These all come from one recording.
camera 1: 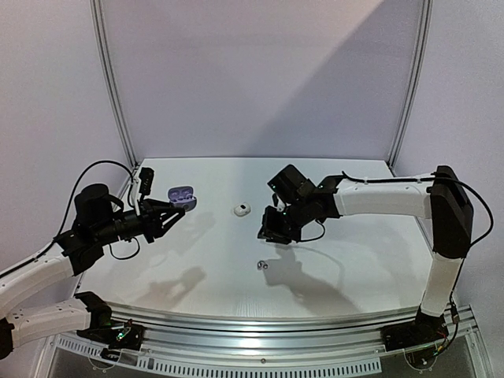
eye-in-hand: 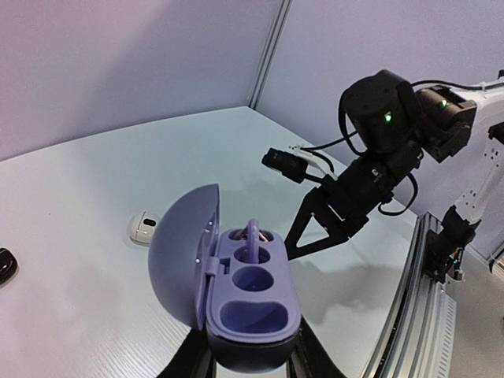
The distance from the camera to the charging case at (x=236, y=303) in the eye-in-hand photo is 7.0 cm.
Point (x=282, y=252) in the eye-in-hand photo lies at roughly 9.4 cm from the camera.
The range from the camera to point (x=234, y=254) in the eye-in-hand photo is 9.2 cm.
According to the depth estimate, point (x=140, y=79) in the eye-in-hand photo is 57.5 cm from the camera.
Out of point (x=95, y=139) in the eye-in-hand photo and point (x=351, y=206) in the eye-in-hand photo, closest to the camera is point (x=351, y=206) in the eye-in-hand photo.
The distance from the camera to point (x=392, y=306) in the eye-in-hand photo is 40.2 cm.
